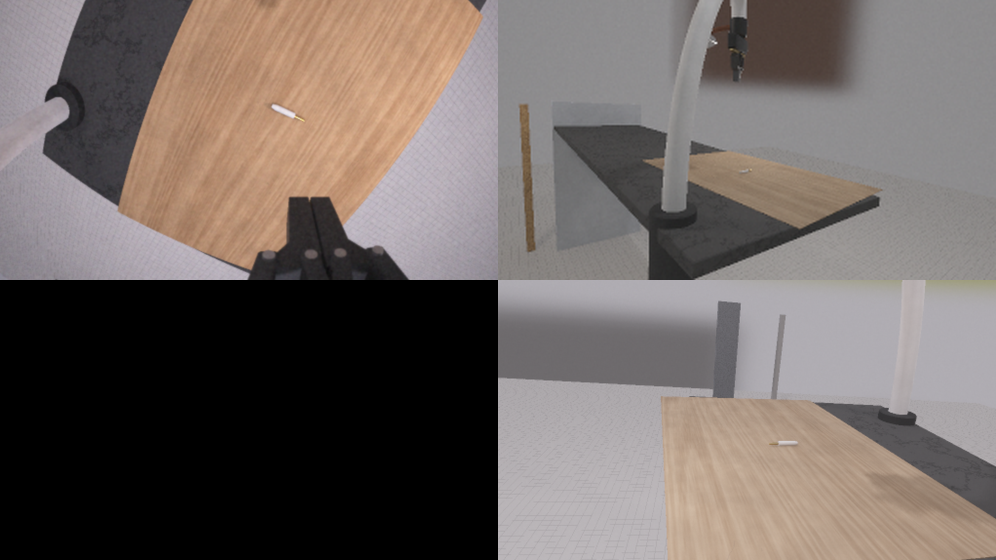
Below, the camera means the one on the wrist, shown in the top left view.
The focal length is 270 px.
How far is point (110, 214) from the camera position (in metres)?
1.717

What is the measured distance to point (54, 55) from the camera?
50.11 inches

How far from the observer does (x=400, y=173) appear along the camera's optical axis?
1.438 metres

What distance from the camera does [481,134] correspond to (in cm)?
129.4

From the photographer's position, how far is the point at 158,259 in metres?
1.868

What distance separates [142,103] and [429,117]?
4.781ft

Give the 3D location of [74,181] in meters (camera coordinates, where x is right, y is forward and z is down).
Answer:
(-1.218, 1.630, 0.292)

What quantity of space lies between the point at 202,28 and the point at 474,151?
182.7 cm

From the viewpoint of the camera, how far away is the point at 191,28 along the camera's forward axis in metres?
0.370

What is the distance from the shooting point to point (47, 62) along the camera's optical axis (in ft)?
4.238

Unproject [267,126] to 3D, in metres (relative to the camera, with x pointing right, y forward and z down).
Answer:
(0.029, 0.425, -0.022)

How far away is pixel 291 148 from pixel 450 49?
1.054 ft

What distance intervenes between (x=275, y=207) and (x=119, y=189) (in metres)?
0.309

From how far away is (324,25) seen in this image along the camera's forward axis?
1.166 ft

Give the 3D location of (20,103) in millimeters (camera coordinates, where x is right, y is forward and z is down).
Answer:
(-1568, 1417, -234)

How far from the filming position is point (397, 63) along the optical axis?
0.367 m
